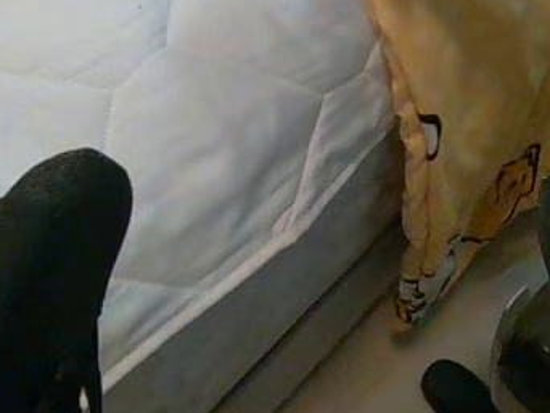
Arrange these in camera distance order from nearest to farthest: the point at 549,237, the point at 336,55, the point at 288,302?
the point at 549,237
the point at 336,55
the point at 288,302

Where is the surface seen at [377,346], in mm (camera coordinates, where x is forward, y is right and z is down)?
(849, 129, 175)

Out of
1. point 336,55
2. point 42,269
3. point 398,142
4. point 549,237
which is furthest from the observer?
point 398,142

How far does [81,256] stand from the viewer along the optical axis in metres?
0.08

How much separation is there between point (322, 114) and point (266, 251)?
0.262 feet

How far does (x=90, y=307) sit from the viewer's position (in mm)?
87

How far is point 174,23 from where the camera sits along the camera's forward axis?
1.057 ft

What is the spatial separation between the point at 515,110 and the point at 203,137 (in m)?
0.25

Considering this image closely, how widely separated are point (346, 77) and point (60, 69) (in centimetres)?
15.2

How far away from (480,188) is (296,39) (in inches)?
8.63

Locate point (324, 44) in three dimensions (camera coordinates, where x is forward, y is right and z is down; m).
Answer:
(0.349, 0.027, -0.088)

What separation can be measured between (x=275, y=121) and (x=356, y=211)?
14.8 centimetres

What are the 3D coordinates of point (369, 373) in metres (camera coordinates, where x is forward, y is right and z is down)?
(0.836, 0.116, 0.205)

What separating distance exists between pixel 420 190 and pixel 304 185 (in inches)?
4.46

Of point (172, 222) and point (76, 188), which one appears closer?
point (76, 188)

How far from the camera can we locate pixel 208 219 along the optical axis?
326 mm

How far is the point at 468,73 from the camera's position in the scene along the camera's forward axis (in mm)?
403

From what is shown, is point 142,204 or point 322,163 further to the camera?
point 322,163

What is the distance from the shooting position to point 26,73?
302mm

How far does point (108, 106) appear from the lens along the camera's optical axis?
304mm

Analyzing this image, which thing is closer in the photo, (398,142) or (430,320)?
(398,142)

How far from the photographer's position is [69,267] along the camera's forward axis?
0.260 feet

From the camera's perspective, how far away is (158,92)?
0.31 meters
